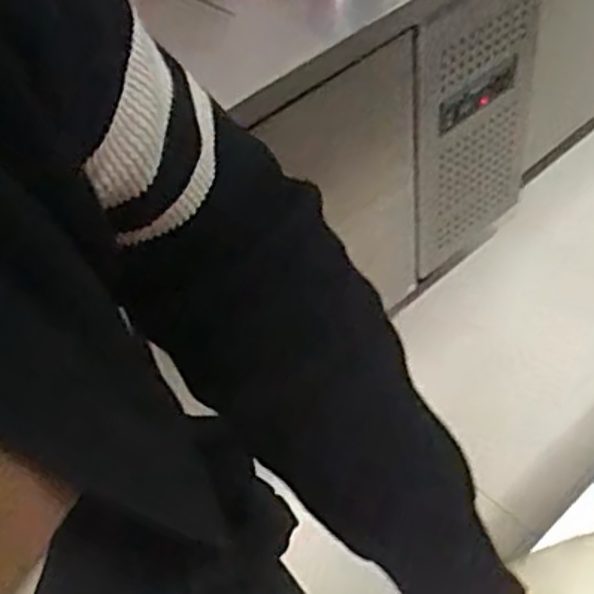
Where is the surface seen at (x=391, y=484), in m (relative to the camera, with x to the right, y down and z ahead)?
(0.050, 0.098, 0.436)

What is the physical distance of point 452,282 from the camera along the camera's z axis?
1.844 meters

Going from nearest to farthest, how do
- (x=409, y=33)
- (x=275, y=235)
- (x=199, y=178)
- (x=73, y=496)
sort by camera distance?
(x=73, y=496)
(x=199, y=178)
(x=275, y=235)
(x=409, y=33)

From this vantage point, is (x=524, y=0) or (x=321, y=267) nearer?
(x=321, y=267)

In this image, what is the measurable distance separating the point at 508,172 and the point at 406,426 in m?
1.310

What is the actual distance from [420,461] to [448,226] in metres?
1.189

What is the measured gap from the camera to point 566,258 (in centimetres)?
178.7

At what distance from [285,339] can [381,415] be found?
0.211 ft

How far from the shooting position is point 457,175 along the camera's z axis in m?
1.528

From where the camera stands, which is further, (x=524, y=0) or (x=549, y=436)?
(x=549, y=436)

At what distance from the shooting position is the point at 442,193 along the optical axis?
150.9 cm

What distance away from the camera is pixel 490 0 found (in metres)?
1.260

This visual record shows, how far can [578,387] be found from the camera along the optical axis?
1654 mm

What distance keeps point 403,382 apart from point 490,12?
1.016 m

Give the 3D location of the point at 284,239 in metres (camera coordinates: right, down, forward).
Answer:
(-0.006, -0.029, 0.414)

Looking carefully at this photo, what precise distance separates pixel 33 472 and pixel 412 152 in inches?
46.75

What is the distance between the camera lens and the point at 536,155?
164.4cm

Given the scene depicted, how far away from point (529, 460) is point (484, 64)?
77.0 cm

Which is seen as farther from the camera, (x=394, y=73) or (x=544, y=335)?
(x=544, y=335)

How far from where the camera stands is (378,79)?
1.319m

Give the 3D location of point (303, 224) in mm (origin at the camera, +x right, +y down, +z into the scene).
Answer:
(4, -36, 411)

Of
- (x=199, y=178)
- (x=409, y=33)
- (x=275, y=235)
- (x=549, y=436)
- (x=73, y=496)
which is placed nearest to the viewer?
(x=73, y=496)

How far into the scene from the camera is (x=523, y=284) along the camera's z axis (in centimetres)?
179.9
